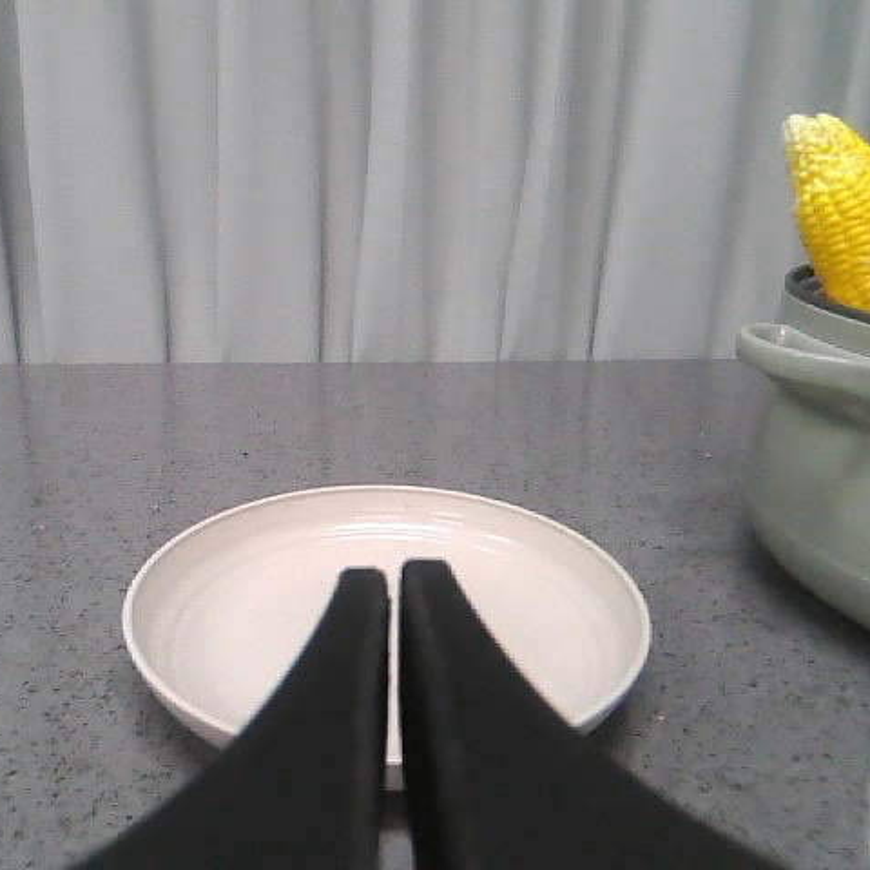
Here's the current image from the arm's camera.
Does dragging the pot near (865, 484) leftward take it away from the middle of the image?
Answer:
no
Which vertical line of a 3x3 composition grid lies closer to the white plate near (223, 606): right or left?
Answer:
left
